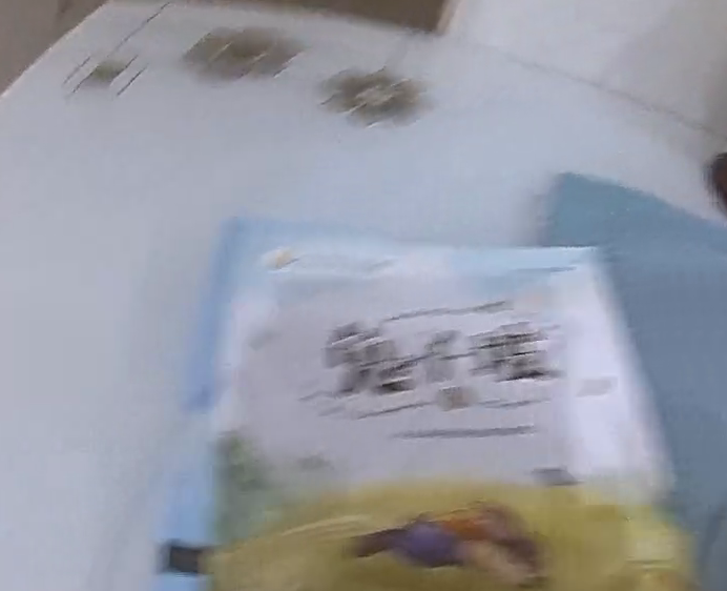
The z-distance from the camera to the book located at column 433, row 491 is 8.1 inches.
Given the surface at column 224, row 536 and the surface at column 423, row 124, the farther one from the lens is the surface at column 423, row 124.
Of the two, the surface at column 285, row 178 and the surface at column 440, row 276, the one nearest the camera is the surface at column 440, row 276.
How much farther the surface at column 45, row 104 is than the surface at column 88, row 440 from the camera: 6.3 inches.
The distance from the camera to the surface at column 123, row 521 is 8.7 inches.
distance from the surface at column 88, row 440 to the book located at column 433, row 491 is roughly 5.6 inches
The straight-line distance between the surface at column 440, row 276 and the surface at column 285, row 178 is 5.0 inches.
